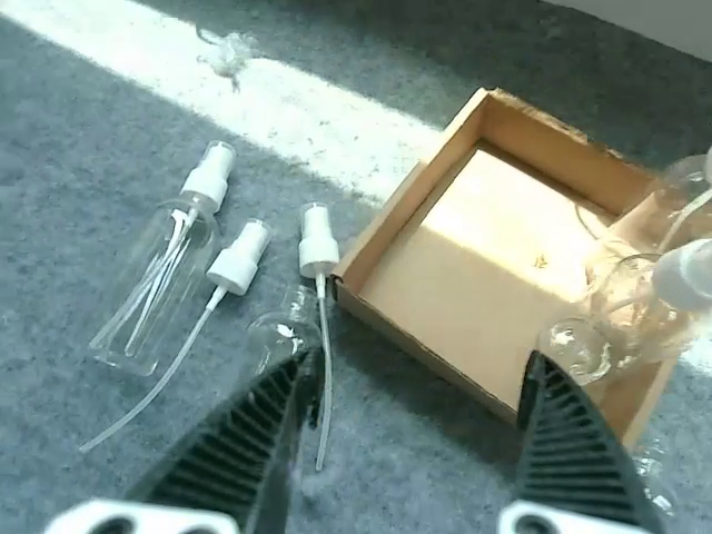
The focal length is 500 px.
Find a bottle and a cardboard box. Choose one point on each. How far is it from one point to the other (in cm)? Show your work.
Bottle: pixel (167, 260), depth ≈ 29.1 cm
Cardboard box: pixel (468, 261), depth ≈ 29.3 cm
Offset across the image ≈ 17.5 cm
Depth offset = 29.3 - 29.1 = 0.2 cm
Total distance = sqrt(offset across the image^2 + depth offset^2) = sqrt(17.5^2 + 0.2^2) = 17.5 cm
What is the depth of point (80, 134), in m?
0.326
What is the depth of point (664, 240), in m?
0.234
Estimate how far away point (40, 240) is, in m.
0.294
